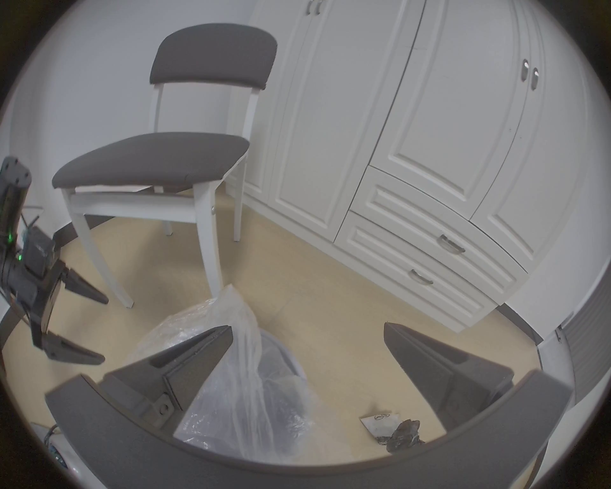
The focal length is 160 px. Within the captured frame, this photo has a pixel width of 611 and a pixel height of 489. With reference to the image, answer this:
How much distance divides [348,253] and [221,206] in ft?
2.467

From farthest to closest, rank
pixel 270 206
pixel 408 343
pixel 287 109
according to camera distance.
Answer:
pixel 270 206
pixel 287 109
pixel 408 343

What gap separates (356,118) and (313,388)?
2.731 ft

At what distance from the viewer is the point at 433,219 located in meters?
0.465

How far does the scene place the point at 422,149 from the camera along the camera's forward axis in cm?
39.9

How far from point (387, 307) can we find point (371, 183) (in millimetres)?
507

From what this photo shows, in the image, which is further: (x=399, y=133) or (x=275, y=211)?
(x=275, y=211)

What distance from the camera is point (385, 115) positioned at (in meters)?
0.408

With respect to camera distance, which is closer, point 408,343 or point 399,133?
point 408,343

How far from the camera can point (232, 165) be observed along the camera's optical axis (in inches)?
9.24

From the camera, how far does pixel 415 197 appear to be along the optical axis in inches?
18.56

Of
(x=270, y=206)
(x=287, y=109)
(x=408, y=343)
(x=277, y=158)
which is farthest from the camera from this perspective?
(x=270, y=206)

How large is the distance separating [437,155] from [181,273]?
94.5 centimetres

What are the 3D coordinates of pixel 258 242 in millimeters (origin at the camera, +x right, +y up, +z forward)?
(-218, 11, 745)

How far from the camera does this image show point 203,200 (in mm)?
206

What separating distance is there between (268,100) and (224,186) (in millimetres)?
701

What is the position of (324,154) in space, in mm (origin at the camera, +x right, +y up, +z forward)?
(72, 342, 577)

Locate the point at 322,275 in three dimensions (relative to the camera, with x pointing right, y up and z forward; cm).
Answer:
(7.3, -13.1, 69.1)

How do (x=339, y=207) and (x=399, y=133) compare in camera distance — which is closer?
(x=399, y=133)

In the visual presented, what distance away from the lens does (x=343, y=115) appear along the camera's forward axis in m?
0.473

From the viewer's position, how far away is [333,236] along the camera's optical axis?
2.380 ft

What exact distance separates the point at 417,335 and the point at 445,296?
738 millimetres

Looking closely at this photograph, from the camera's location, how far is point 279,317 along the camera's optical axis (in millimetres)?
503
